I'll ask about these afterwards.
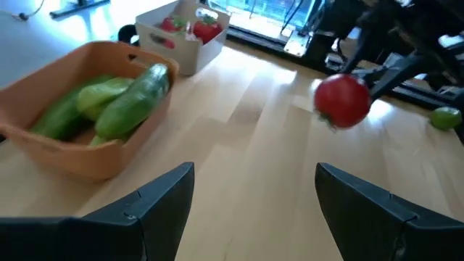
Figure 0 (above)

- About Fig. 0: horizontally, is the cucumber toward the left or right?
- Left.
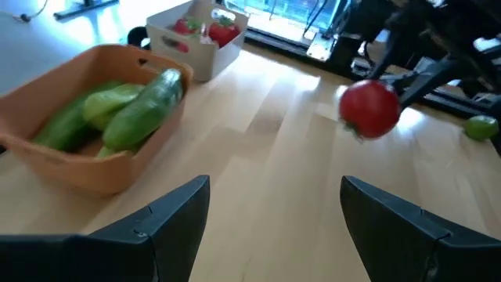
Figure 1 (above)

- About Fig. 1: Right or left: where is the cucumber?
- Left.
